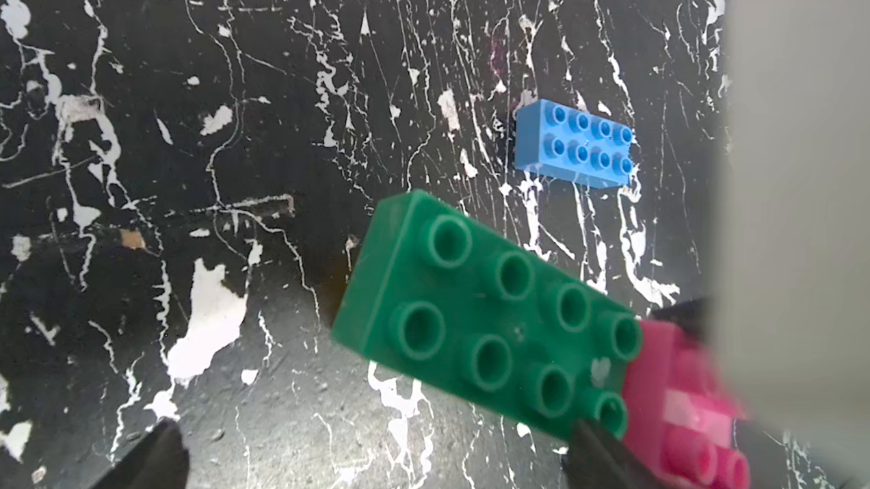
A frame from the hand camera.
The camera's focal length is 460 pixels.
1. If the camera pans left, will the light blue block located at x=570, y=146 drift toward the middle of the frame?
No.
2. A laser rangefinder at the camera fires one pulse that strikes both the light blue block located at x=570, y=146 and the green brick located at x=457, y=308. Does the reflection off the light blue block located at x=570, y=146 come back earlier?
No.
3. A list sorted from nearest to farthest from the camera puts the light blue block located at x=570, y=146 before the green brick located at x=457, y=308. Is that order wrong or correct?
Wrong.
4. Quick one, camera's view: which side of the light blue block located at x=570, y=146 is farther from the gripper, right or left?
Right.
